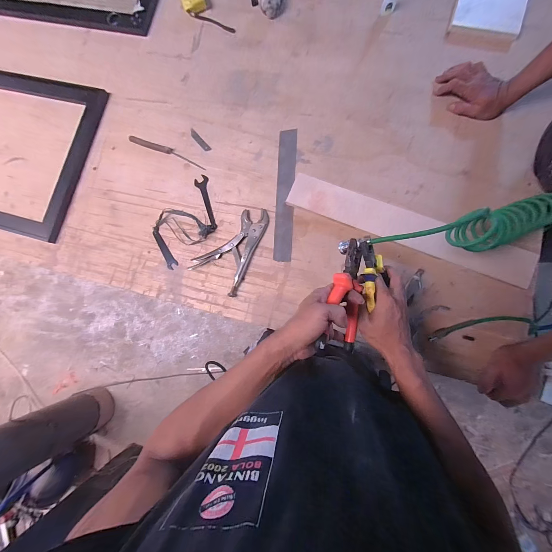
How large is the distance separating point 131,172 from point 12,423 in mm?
1090

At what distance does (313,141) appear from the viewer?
652 millimetres

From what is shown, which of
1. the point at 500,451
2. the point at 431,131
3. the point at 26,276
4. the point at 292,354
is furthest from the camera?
the point at 26,276

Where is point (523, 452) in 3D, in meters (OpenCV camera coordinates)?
(1.144, 0.817, 1.184)

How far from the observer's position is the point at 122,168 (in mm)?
702

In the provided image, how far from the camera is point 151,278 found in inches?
25.55

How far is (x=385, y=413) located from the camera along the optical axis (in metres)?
0.36

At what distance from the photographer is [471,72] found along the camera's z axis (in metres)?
0.58

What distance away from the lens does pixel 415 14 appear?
0.64 m

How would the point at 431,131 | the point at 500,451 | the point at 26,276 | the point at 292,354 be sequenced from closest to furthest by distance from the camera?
the point at 292,354 → the point at 431,131 → the point at 500,451 → the point at 26,276

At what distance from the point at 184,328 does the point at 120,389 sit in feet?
1.58

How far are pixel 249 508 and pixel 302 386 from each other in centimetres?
17.0

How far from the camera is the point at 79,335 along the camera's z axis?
58.75 inches

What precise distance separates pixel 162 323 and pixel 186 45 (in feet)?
4.02

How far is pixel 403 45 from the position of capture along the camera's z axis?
642 mm

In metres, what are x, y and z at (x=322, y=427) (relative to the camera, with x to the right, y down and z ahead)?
(0.050, 0.166, 0.280)

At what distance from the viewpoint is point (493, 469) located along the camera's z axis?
118.3 centimetres

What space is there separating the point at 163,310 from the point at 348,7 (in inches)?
56.43

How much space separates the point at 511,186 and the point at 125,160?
958 millimetres

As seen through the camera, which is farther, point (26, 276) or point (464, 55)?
point (26, 276)

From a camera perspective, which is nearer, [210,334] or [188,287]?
[188,287]

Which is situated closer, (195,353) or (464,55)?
(464,55)

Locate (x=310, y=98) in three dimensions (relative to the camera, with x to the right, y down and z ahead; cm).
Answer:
(9.0, -46.1, 66.4)
